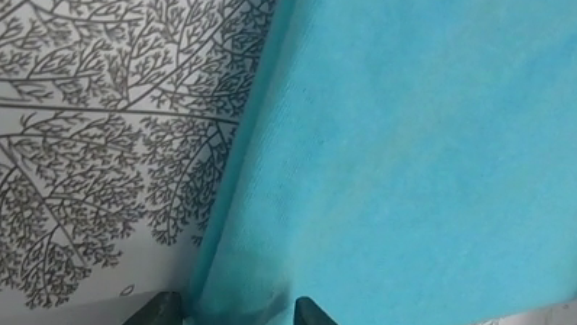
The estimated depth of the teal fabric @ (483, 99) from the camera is 6.3 in.
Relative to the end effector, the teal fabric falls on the right.
